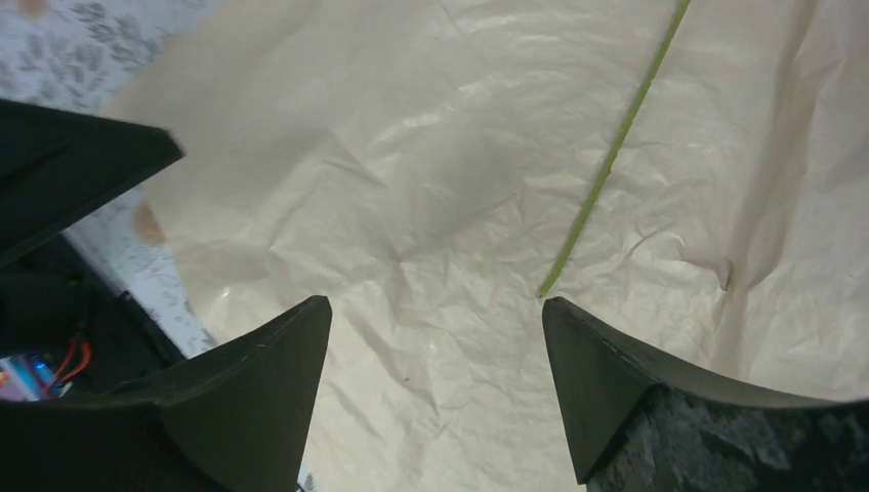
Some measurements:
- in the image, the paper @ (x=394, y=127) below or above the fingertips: Above
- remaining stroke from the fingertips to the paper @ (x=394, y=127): 7.4 in
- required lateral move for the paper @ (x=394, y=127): Left
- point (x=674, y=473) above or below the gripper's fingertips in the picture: Below
